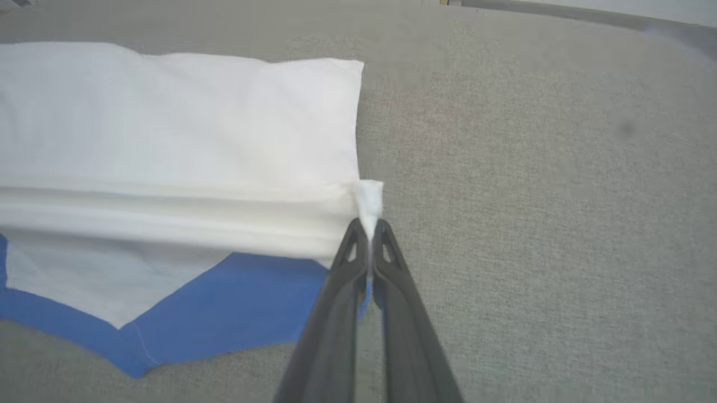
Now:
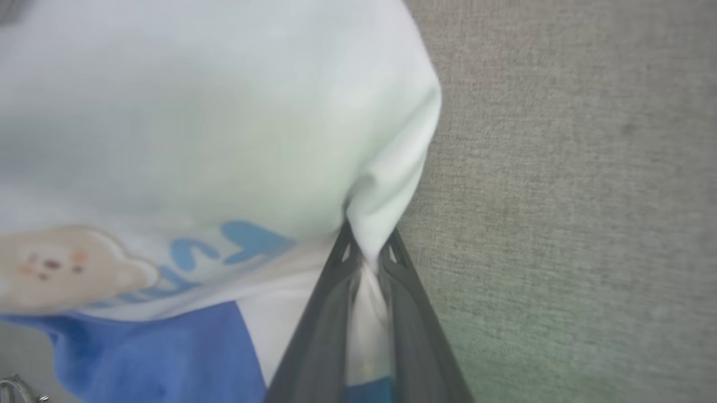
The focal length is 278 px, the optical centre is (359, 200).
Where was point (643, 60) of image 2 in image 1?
[398, 149]
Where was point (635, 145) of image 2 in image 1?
[388, 184]
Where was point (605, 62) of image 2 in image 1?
[382, 148]
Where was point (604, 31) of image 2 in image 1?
[384, 135]
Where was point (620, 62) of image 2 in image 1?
[388, 149]
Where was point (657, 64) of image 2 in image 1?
[403, 151]
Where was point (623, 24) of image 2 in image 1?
[393, 133]
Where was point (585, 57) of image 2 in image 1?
[374, 145]
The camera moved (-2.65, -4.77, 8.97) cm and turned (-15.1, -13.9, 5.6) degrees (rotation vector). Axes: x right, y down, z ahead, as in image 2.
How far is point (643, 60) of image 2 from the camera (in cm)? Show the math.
Same point in image 1: (398, 149)
Lens distortion: too large to triangulate
Depth ≈ 9.0 cm
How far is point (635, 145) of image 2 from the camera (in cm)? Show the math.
Same point in image 1: (388, 184)
Lens distortion: too large to triangulate
Depth ≈ 8.7 cm
